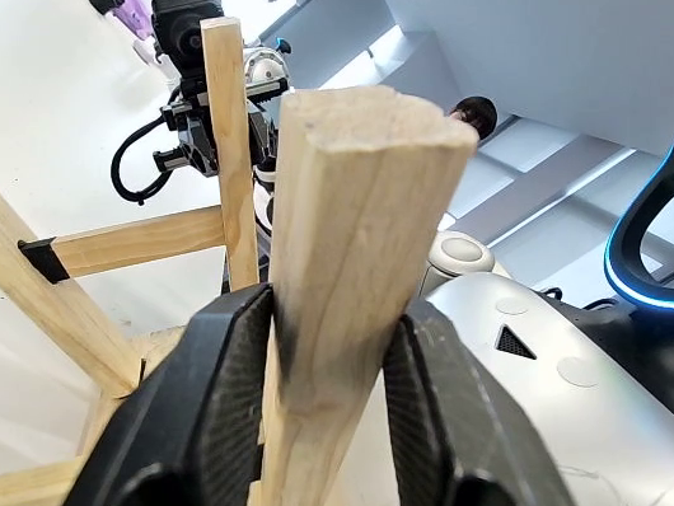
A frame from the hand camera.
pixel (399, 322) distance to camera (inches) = 3.2
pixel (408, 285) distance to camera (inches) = 3.0
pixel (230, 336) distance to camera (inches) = 2.7
